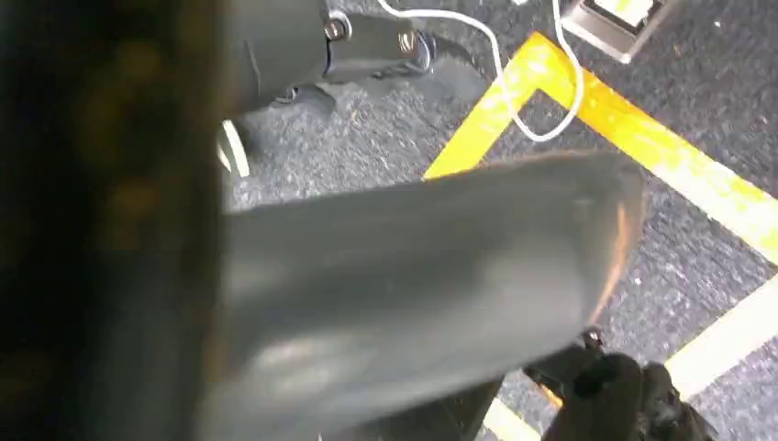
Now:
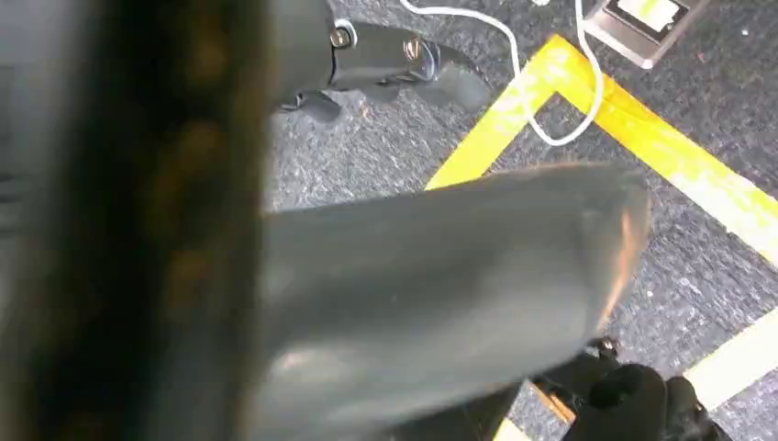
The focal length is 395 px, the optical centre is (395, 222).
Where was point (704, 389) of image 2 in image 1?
[692, 369]
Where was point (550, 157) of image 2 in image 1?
[536, 152]
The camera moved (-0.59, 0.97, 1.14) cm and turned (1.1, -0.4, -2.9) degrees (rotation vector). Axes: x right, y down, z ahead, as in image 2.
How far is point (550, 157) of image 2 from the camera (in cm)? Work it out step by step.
Same point in image 1: (536, 152)
Lens distortion: small
Corrected for the turn = (536, 152) rotated by (-1.1, 0.4, 2.9) degrees = (542, 167)
Shift in y = 167 - 157 = 10 px
Pixels from centre = 167 - 222 = -55 px
Depth = (focal length * move down - pixels from centre * move ahead) / shift = (395 * 0.97 - (-55) * 1.14) / 10 = (383.15 - (-62.7)) / 10 = 445.85 / 10 = 44.6 cm
